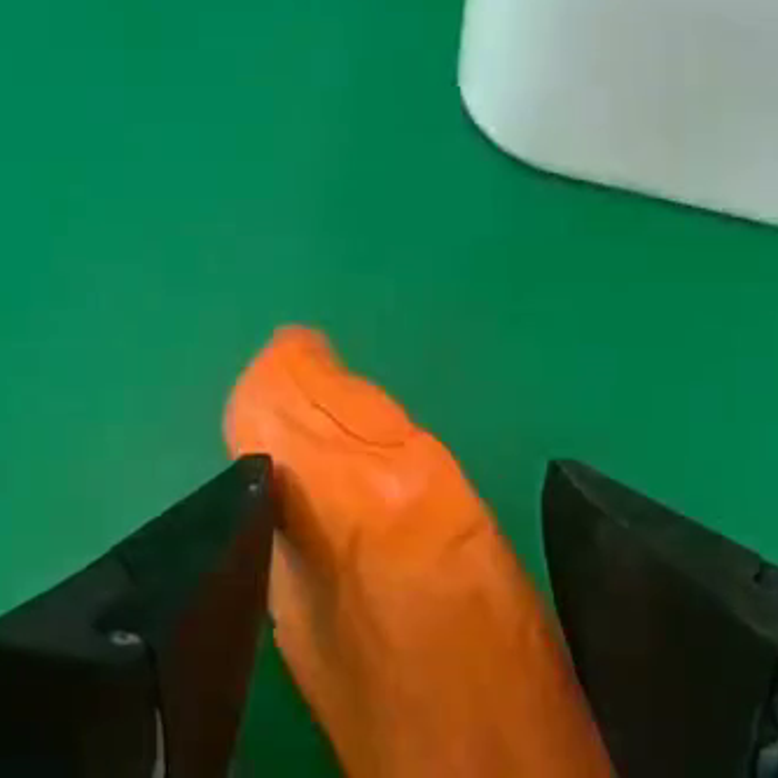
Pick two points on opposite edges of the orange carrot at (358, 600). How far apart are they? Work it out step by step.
Physical span ≈ 3.7 cm
Edges: (277, 645), (496, 525)
Apparent span = √((496 - 277)² + (645 - 525)²) = 250 px
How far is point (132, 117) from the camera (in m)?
0.165
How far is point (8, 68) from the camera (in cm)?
16.9
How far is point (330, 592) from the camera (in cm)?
10.2
